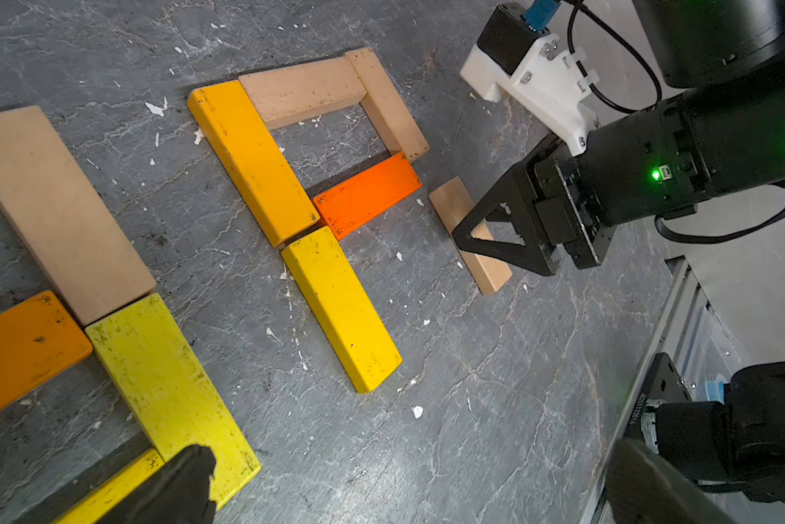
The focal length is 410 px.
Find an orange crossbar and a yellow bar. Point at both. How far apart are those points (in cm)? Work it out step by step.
Orange crossbar: at (387, 183), depth ≈ 28.8 cm
Yellow bar: at (143, 348), depth ≈ 17.3 cm
Offset in the image plane ≈ 12.6 cm
Depth offset = 28.8 - 17.3 = 11.5 cm
Straight-line distance = sqrt(offset in the image plane^2 + depth offset^2) = sqrt(12.6^2 + 11.5^2) = 17.1 cm
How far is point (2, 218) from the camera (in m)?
0.170
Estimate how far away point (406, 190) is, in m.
0.297
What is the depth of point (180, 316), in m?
0.198
